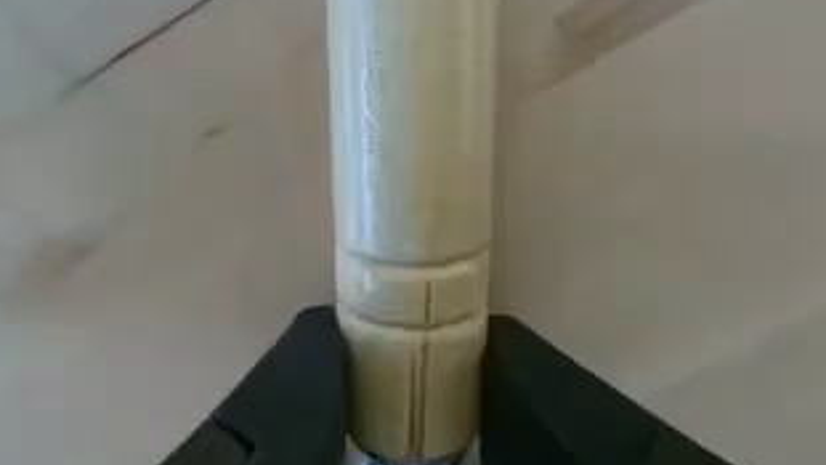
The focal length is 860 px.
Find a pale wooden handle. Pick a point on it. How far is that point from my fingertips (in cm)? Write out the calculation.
Where the fingertips would meet: at (404, 365), depth ≈ 11.0 cm
Pale wooden handle: at (413, 25), depth ≈ 7.3 cm
Ahead = object depth - fingertip depth = 7.3 - 11.0 = -3.7 cm
Right of the fingertips ≈ -0.3 cm
Down from the fingertips ≈ -3.5 cm
Straight-line distance = √(ahead² + right² + down²) = √((-3.7)² + (-0.3)² + (-3.5)²) = 5.1 cm
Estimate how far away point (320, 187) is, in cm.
7.9
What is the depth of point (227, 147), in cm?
7.8
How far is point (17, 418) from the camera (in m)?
0.09
